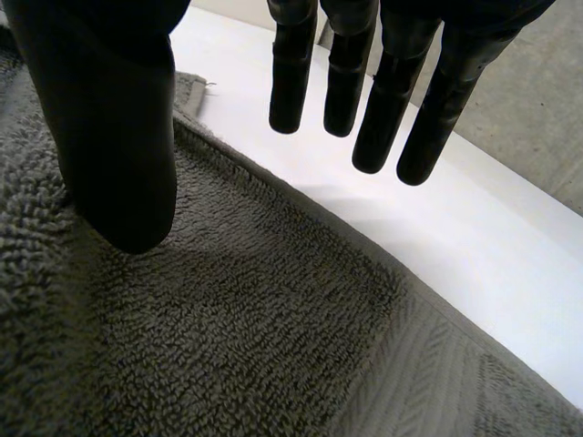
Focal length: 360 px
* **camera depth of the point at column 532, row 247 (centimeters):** 29.9
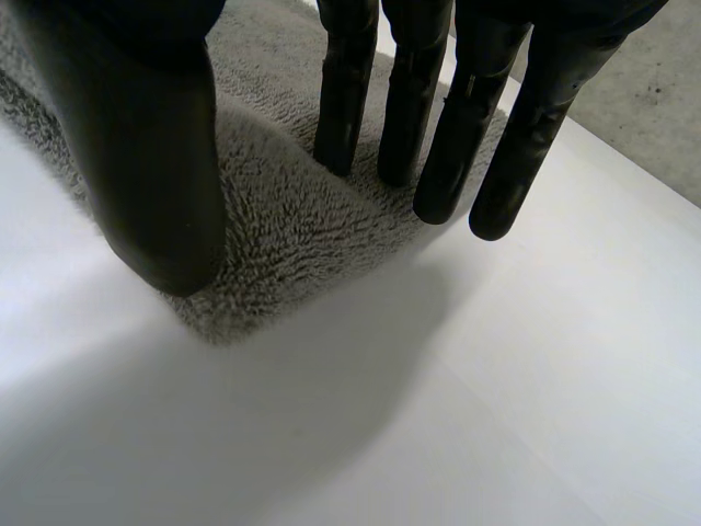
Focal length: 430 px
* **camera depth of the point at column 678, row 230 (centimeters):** 42.3
